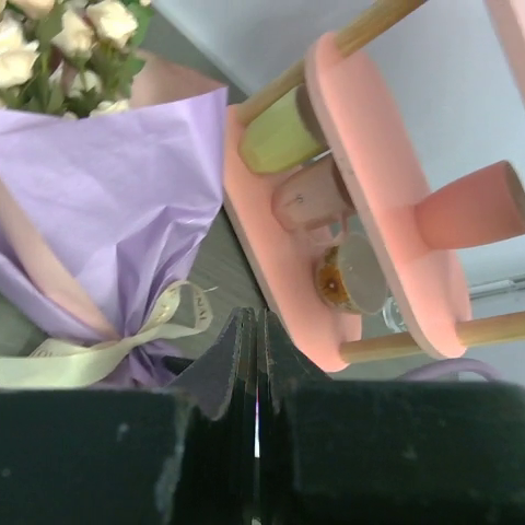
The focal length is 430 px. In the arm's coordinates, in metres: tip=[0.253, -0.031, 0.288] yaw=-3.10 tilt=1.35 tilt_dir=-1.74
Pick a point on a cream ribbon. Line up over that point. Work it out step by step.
Cream ribbon: pixel (60, 363)
Going straight down, the gripper lands at: (23, 382)
Error right in the image ≈ 0.017 m
Error up in the image ≈ 0.012 m
Image right, in the arm's axes = (cos(yaw), sin(yaw)) = (cos(-3.10), sin(-3.10)) = (-0.999, -0.042)
Image up, in the arm's axes = (-sin(yaw), cos(yaw)) = (0.042, -0.999)
Move = error right × image right + error up × image up = 0.017 × (-0.999, -0.042) + 0.012 × (0.042, -0.999) = (-0.016, -0.013) m
Goal = tip + move = (0.253, -0.031) + (-0.016, -0.013) = (0.237, -0.044) m
Distance to move = √((-0.016)² + (-0.013)²) = 0.021 m
Lined up before the move (within 0.02 m)? 0.021 ≥ 0.02, so no
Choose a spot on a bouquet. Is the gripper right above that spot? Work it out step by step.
Bouquet: pixel (68, 148)
Going straight down, the gripper lands at: (23, 382)
Error right in the image ≈ -0.021 m, ignoring height (the point only appears right of the landing spot because of the viewpoint)
Error up in the image ≈ 0.159 m
Image right, in the arm's axes = (cos(yaw), sin(yaw)) = (cos(-3.10), sin(-3.10)) = (-0.999, -0.042)
Image up, in the arm's axes = (-sin(yaw), cos(yaw)) = (0.042, -0.999)
Move = error right × image right + error up × image up = -0.021 × (-0.999, -0.042) + 0.159 × (0.042, -0.999) = (0.028, -0.158) m
Goal = tip + move = (0.253, -0.031) + (0.028, -0.158) = (0.281, -0.189) m
Distance to move = √(0.028² + (-0.158)²) = 0.160 m
Lined up (within 0.02 m)? 0.160 ≥ 0.02, so no
